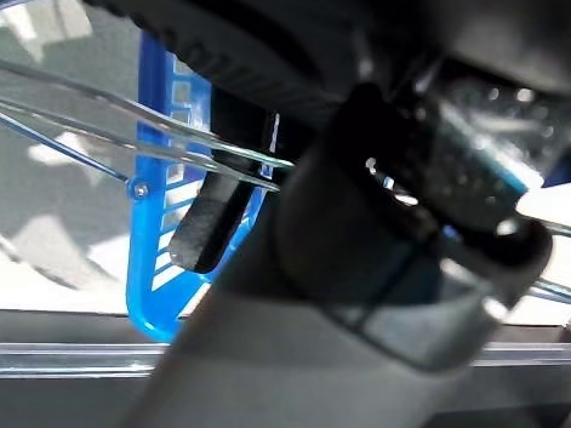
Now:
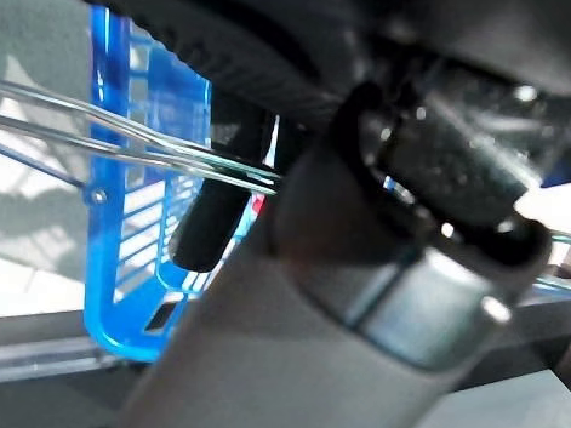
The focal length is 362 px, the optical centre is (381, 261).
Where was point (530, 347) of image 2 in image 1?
[528, 411]
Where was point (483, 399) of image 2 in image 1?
out of view
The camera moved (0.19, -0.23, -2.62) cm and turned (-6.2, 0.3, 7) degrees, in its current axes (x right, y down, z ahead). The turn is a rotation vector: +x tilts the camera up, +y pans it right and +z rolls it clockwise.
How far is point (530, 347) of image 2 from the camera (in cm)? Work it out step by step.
In image 1: (528, 411)
Lens distortion: small
Without the rotation = (528, 411) rotated by (6.2, -0.3, -7) degrees = (535, 349)
Shift in x = 535 - 530 = 5 px, too small to triangulate
Depth by eye: about 94.4 cm
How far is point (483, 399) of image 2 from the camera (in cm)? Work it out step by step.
In image 1: out of view, so can't triangulate
Depth by eye: about 94.4 cm
